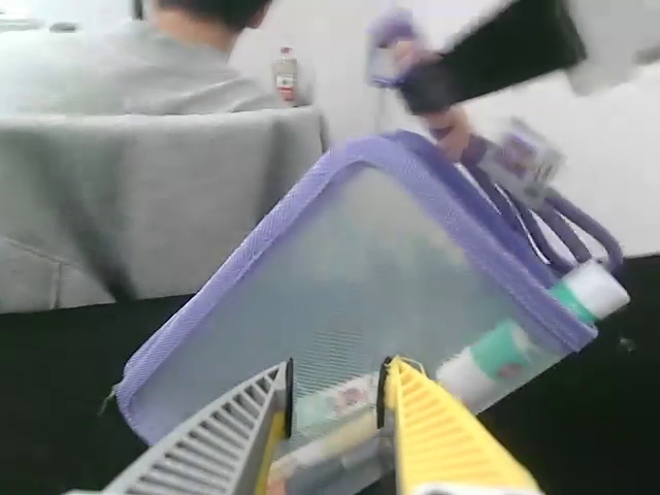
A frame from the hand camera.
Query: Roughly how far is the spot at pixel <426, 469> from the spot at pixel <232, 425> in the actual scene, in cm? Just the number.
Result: 4
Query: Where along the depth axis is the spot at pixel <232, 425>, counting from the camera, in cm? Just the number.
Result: 9
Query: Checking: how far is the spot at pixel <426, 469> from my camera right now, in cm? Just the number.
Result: 8
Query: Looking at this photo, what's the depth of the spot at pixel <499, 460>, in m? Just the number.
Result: 0.08
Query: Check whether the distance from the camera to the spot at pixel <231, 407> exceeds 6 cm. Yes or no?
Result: yes
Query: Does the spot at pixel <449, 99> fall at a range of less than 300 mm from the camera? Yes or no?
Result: yes
